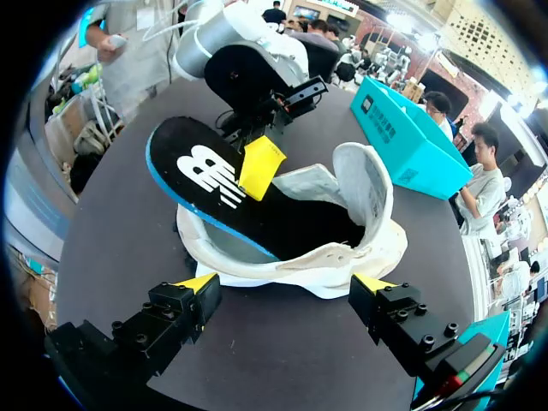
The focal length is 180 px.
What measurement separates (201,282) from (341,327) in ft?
0.627

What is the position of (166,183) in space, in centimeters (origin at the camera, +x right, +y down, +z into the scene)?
(-5.2, -1.2, 6.6)

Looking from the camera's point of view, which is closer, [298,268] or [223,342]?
[298,268]

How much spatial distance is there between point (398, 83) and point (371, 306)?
15.753 feet

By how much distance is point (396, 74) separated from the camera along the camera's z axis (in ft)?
8.484

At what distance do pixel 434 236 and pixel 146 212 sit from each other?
0.569m

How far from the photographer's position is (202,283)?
0.280ft

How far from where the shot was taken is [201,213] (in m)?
0.081

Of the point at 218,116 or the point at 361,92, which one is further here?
the point at 361,92

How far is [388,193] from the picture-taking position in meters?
0.094

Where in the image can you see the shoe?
(360,248)

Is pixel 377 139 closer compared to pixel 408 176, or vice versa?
pixel 408 176

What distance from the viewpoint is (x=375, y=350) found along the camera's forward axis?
0.175 metres

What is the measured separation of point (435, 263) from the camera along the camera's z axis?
0.279m

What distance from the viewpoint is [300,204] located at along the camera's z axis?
0.168m

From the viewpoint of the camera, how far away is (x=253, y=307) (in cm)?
18.3

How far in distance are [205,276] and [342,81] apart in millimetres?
2933

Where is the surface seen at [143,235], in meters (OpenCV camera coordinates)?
(-0.194, 0.034, 0.187)
